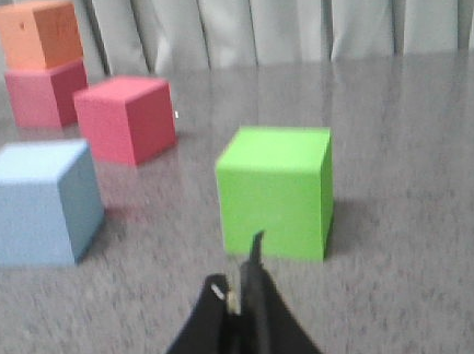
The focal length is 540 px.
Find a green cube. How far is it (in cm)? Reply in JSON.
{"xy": [274, 170], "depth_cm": 30.5}
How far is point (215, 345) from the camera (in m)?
0.083
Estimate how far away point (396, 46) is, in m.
0.756
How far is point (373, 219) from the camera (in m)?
0.360
